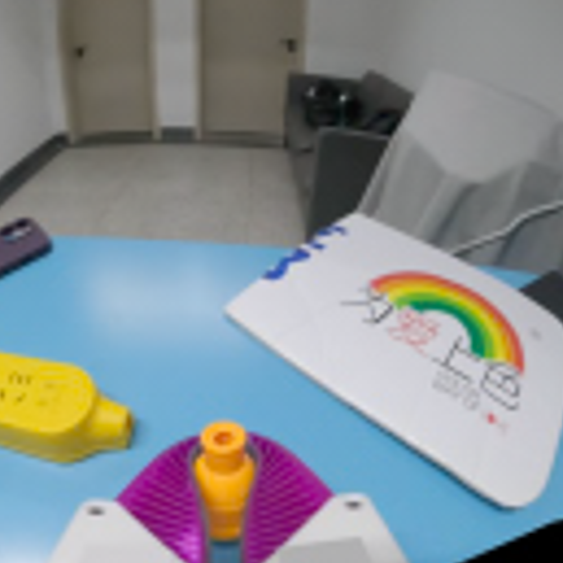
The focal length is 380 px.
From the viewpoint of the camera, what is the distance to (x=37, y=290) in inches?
11.43

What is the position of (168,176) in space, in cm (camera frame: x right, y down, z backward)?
(-78.7, -75.3, -256.4)

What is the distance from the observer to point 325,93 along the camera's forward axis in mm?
2315

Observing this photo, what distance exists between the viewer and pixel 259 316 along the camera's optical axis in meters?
0.294

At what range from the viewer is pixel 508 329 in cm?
29.7

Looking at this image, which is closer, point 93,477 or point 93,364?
point 93,477

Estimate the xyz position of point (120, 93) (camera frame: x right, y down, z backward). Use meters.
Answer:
(-1.392, -1.726, -2.937)

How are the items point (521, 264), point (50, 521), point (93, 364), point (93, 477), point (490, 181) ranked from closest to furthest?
point (50, 521)
point (93, 477)
point (93, 364)
point (490, 181)
point (521, 264)

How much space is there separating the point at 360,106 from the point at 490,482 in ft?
8.330

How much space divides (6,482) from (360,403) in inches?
9.01

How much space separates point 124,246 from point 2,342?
157 millimetres

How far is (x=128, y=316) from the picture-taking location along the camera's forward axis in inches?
11.15

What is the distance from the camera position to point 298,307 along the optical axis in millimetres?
306

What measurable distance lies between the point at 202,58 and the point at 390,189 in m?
2.697

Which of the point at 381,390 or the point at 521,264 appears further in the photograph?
the point at 521,264

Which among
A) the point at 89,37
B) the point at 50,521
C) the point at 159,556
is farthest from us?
the point at 89,37

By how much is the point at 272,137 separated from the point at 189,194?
1253 mm

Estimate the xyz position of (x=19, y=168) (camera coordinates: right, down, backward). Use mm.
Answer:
(-2009, -921, -2386)

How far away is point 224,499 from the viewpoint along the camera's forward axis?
0.394 feet

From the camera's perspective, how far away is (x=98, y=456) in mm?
190

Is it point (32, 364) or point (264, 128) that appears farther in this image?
point (264, 128)

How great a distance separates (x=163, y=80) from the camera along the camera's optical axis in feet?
9.248

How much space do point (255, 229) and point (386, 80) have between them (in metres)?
1.385
